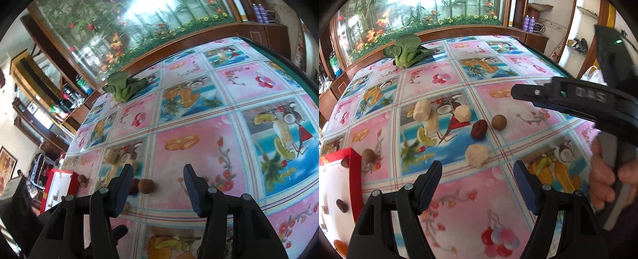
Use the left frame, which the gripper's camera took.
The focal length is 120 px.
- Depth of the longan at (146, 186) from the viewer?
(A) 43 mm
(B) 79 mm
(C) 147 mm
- C
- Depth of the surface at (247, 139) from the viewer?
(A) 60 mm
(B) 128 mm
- B
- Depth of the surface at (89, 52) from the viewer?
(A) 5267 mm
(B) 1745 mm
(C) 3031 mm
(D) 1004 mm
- D
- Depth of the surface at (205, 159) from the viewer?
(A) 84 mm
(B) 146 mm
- B
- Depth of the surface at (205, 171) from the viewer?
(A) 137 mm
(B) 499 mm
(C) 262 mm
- A
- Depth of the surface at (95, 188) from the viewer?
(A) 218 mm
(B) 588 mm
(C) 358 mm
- A
